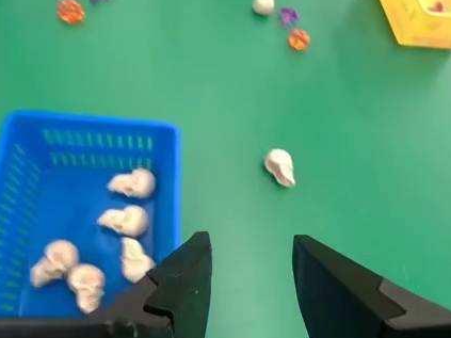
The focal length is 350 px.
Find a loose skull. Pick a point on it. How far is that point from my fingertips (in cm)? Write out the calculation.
Where the fingertips would meet: at (254, 248), depth ≈ 10.9 cm
Loose skull: at (278, 166), depth ≈ 29.4 cm
Forward = object depth − fingertip depth = 29.4 − 10.9 = 18.5 cm
Right of the fingertips ≈ 3.8 cm
Down from the fingertips ≈ -3.8 cm
Distance = √(forward² + right² + down²) = √(18.5² + 3.8² + (-3.8)²) = 19.3 cm
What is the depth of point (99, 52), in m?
0.327
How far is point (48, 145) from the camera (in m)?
0.245
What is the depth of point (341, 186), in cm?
32.0
